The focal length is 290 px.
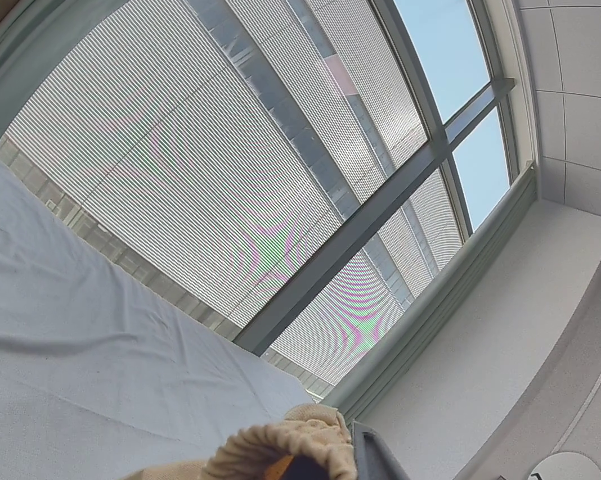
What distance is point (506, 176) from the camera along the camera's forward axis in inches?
87.84

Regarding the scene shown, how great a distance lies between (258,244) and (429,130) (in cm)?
122.9

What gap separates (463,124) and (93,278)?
2051 mm

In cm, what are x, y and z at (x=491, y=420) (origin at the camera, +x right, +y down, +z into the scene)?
(117.6, 111.1, 134.8)

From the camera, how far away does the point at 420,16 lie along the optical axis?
1.39 metres

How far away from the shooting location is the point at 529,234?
2.06m

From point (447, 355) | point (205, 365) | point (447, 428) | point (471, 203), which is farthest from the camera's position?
point (471, 203)

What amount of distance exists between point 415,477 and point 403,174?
1.89 metres

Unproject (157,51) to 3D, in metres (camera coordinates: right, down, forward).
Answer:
(-0.525, -0.687, 0.926)

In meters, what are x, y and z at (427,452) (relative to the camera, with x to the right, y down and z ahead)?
(0.785, 1.340, 1.423)

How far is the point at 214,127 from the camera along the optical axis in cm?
111.8

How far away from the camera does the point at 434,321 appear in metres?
1.88

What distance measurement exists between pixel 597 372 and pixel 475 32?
2.89m

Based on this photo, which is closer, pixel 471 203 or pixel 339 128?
pixel 339 128

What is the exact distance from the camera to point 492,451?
1646 millimetres

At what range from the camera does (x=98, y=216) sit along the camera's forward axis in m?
0.98

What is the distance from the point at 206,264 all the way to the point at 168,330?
17.59 inches

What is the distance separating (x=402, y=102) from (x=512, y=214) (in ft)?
4.68

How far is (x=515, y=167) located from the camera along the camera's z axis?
219.3cm

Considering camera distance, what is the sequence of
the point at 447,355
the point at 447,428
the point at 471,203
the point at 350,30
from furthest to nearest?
the point at 471,203 > the point at 447,355 > the point at 447,428 > the point at 350,30

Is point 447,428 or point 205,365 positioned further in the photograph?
point 447,428

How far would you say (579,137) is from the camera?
5.017 feet
